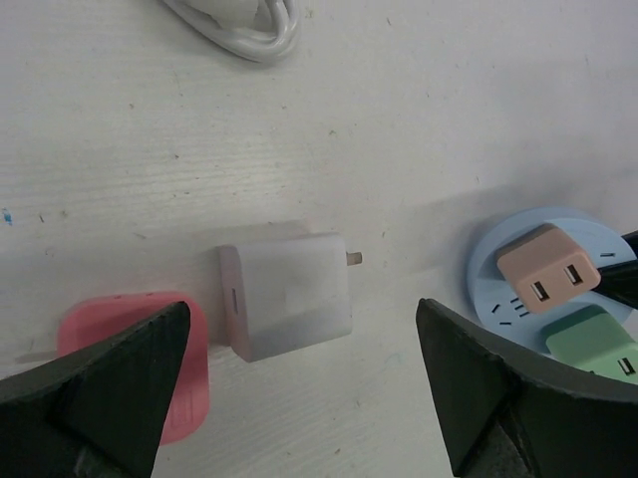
[request] Which of the brown adapter seen at (548, 269) and the pink adapter seen at (96, 319) is closer to the fingertips of the robot arm?
[reply] pink adapter
